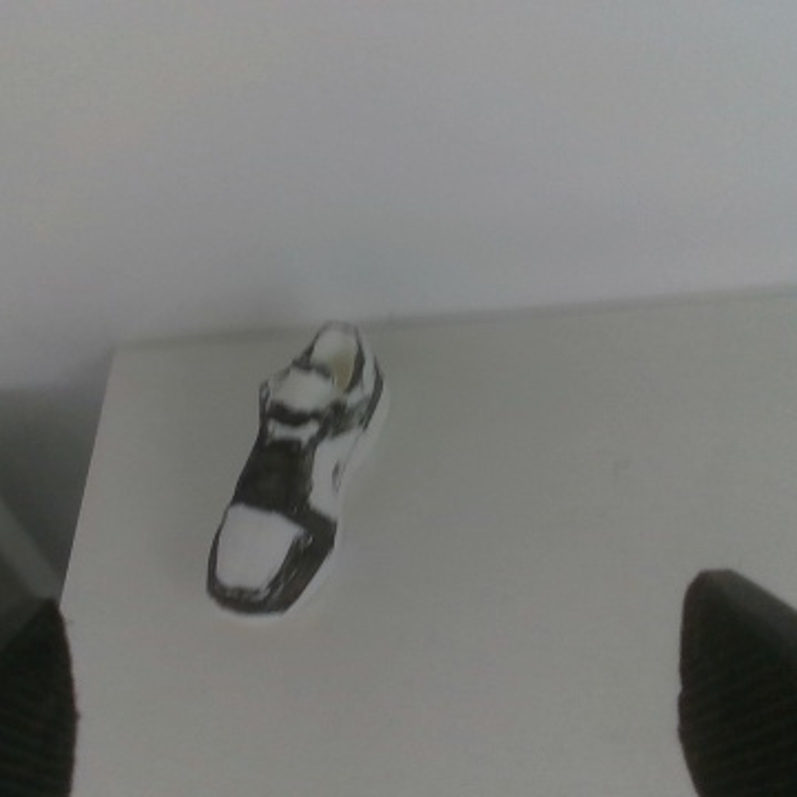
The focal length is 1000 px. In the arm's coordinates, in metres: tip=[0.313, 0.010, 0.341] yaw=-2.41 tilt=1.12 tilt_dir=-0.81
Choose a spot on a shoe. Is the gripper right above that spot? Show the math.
Shoe: at (295, 499)
Going straight down, the gripper lands: below the image
Offset right in the image ≈ -0.053 m
Offset up in the image ≈ 0.234 m
Image right, in the arm's axes = (cos(yaw), sin(yaw)) = (cos(-2.41), sin(-2.41)) = (-0.744, -0.668)
Image up, in the arm's axes = (-sin(yaw), cos(yaw)) = (0.668, -0.744)
Move = offset right × image right + offset up × image up = -0.053 × (-0.744, -0.668) + 0.234 × (0.668, -0.744) = (0.196, -0.139) m
Goal = tip + move = (0.313, 0.010) + (0.196, -0.139) = (0.509, -0.129) m
Length of the move = √(0.196² + (-0.139)²) = 0.240 m
Lined up (within 0.02 m)? 0.240 ≥ 0.02, so no
